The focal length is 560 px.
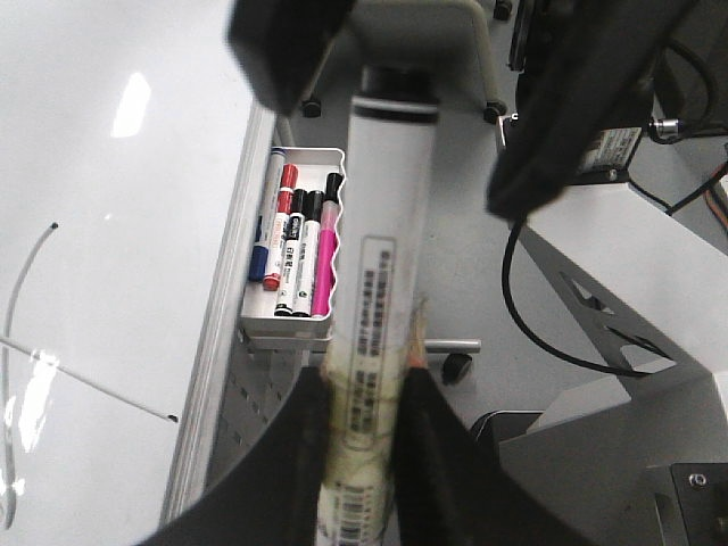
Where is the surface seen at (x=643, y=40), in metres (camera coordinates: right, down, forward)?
(0.030, -0.022, 0.060)

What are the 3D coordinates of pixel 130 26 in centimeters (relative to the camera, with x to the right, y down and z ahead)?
(-15.1, -14.4, 36.5)

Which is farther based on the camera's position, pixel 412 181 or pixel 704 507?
pixel 704 507

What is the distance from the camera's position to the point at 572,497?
2.202ft

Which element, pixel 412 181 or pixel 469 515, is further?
pixel 412 181

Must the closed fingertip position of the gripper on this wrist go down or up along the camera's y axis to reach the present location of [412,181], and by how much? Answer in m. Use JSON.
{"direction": "up", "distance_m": 0.045}

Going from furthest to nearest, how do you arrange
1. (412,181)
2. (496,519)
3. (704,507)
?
(704,507)
(412,181)
(496,519)

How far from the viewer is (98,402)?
0.863 feet

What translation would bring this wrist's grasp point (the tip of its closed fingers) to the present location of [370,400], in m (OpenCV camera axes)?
(0.001, -0.006, -0.015)

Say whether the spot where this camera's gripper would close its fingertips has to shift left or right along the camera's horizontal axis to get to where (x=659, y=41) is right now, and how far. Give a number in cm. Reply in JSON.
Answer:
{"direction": "right", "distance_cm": 3.2}

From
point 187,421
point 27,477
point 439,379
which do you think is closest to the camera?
point 27,477

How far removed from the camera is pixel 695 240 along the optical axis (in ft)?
1.556

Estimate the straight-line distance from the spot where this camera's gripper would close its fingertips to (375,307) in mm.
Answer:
28

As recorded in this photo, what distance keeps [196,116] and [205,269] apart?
10.9cm

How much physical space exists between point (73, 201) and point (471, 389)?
39.70 inches

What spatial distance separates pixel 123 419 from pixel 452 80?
1.580 metres

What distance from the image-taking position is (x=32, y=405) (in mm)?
245

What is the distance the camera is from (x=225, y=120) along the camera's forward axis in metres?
0.388

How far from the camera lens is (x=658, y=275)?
469 mm

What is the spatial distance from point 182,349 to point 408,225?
23.5 cm

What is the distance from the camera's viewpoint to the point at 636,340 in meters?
0.512

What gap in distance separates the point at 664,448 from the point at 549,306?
775mm

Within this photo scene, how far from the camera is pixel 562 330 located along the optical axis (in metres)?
1.236

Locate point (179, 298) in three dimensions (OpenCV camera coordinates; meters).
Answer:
(-0.102, 0.027, 0.310)

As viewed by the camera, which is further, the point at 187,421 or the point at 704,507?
the point at 704,507

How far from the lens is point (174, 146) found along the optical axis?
0.351m
